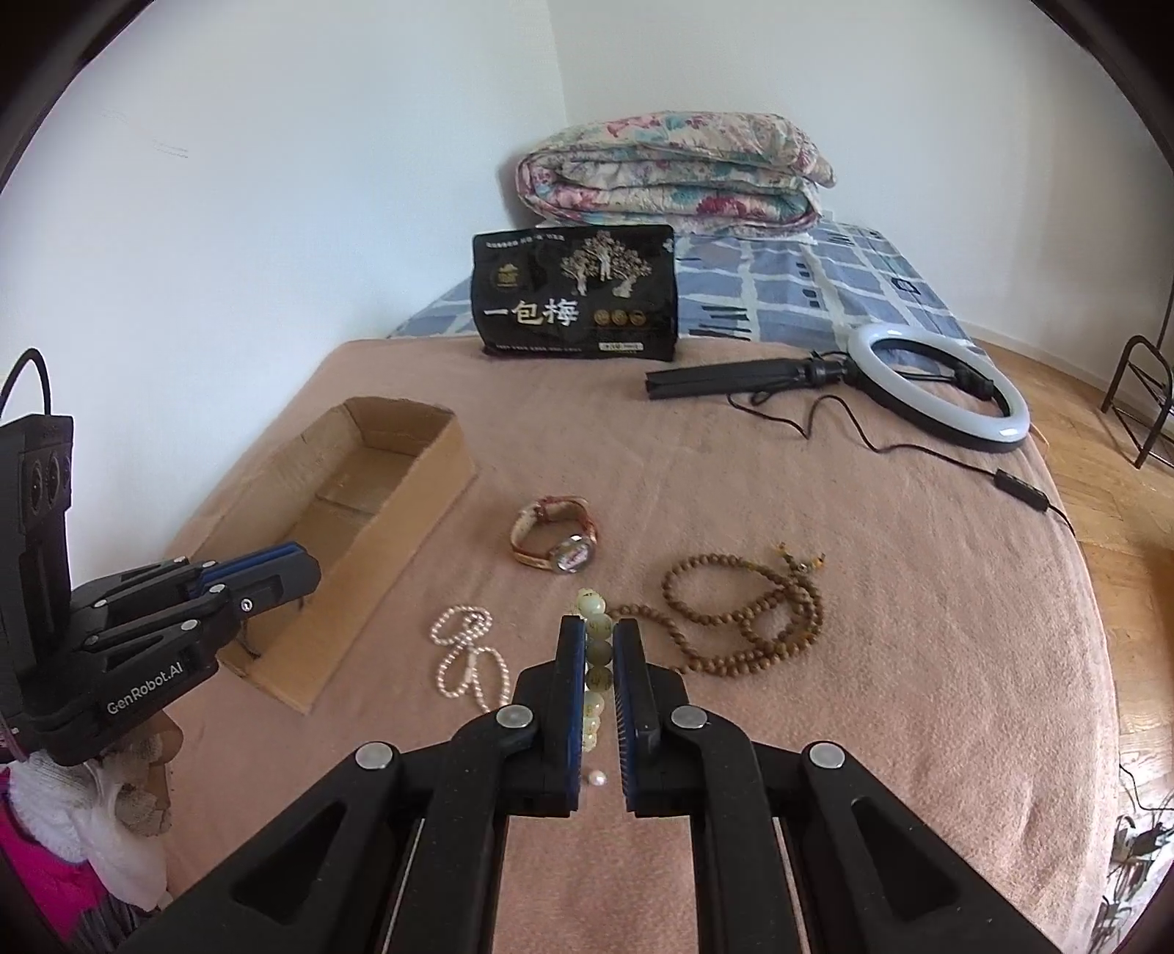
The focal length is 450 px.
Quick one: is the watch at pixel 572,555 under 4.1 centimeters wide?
no

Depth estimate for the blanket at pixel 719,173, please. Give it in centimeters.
77.8 centimeters

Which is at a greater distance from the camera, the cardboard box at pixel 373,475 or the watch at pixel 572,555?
the cardboard box

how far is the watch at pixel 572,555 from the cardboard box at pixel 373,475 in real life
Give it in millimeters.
231 millimeters

